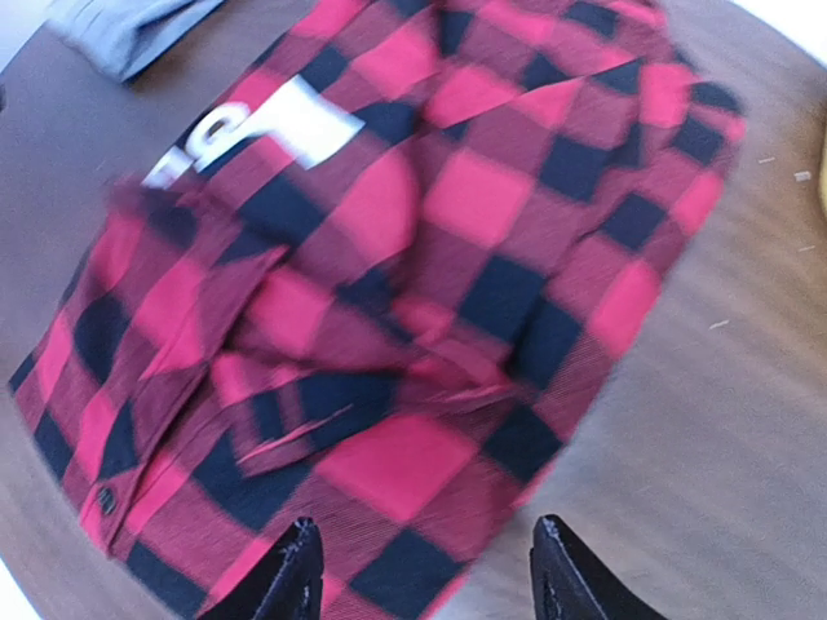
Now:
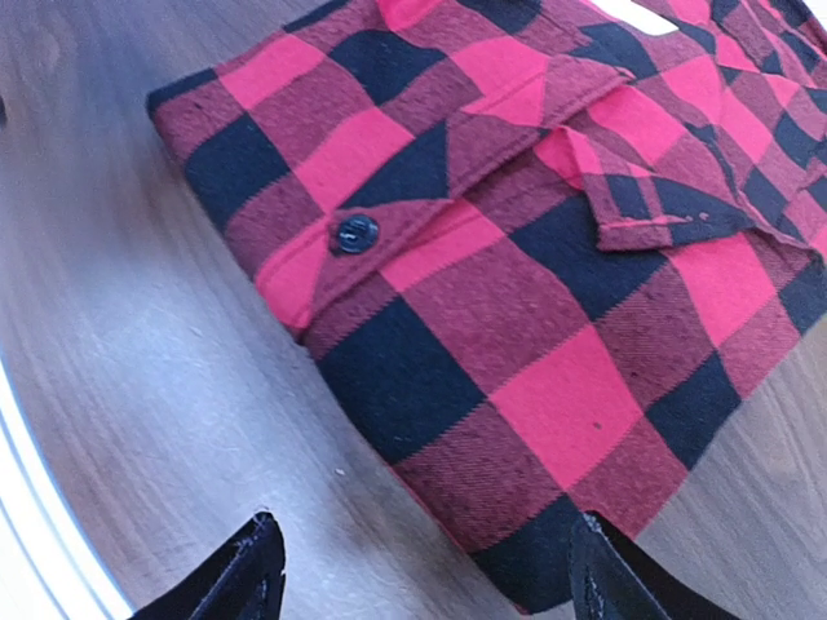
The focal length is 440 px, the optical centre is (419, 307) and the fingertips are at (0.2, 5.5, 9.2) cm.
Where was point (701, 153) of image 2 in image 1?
[348, 324]
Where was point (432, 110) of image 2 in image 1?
[123, 386]
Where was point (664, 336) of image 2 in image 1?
[330, 533]
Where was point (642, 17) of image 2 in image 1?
[321, 134]
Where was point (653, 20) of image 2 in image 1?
[329, 130]
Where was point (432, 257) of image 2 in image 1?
[147, 507]
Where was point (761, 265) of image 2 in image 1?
[444, 427]
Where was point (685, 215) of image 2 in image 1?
[327, 414]
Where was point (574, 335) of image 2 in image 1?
[248, 545]
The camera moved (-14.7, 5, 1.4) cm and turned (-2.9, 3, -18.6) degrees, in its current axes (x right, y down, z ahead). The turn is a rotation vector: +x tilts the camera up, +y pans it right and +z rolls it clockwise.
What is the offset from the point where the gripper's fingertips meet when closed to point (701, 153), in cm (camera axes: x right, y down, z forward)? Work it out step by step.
In image 1: (348, 324)
Lens distortion: too large to triangulate
Depth by eye ≈ 14.4 cm
Right of the camera ≈ 11.3 cm
Down from the camera ≈ -6.2 cm
From the fingertips = (right, down, depth) - fingertips = (11.3, -6.2, 14.4) - (0.2, 5.5, 9.2) = (11.1, -11.7, 5.2) cm
Would the fingertips close on that exact spot? no
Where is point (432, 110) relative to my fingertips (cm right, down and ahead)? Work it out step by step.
In image 1: (123, 386)
Lens distortion: too large to triangulate
Depth by eye ≈ 14.3 cm
Right of the camera ≈ 0.4 cm
Down from the camera ≈ -6.9 cm
From the fingertips = (right, down, depth) - fingertips = (0.4, -6.9, 14.3) - (0.2, 5.5, 9.2) = (0.2, -12.4, 5.1) cm
Would the fingertips close on that exact spot? no
